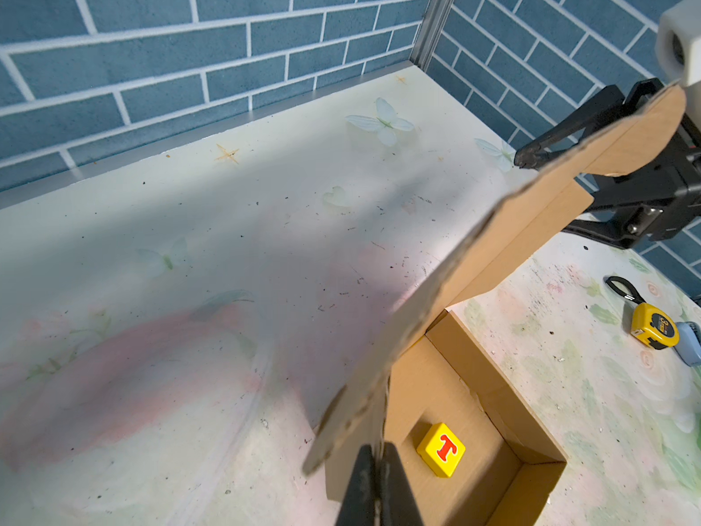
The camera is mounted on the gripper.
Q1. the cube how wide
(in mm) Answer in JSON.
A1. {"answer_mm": 34}

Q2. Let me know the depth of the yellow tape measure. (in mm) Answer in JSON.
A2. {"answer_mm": 423}

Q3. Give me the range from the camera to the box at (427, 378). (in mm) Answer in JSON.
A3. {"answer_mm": 302}

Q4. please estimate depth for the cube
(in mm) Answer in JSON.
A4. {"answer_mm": 258}

